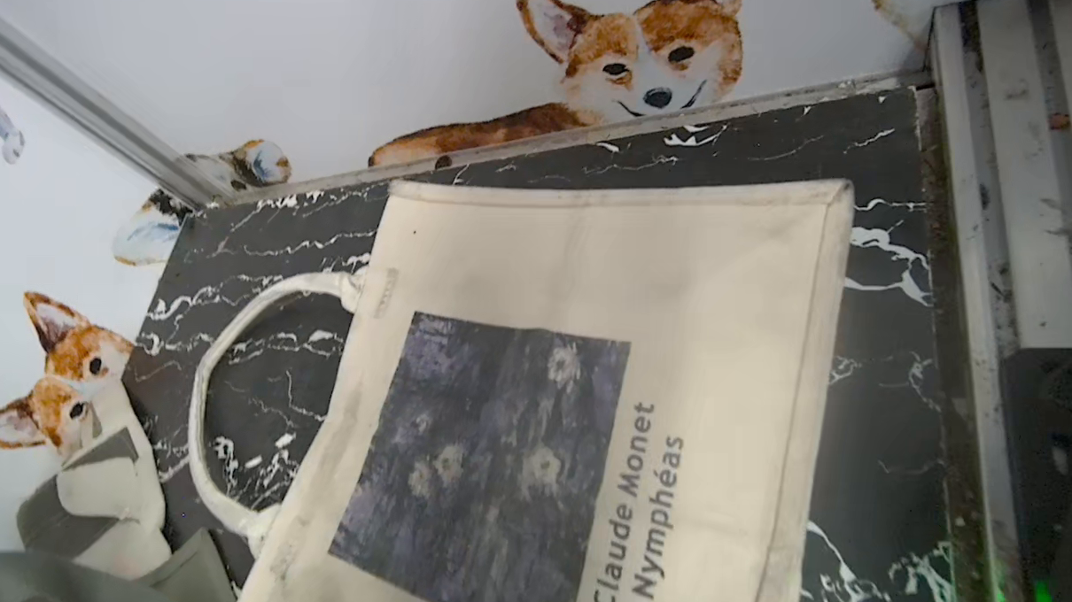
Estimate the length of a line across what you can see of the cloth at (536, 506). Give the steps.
Physical span ~ 31.4 cm
Edges: (299, 473), (802, 544)
Span in the image = sqrt((802 - 299)**2 + (544 - 473)**2) = 508 px
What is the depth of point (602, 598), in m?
0.314
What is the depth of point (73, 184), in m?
0.632
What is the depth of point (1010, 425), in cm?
26.6
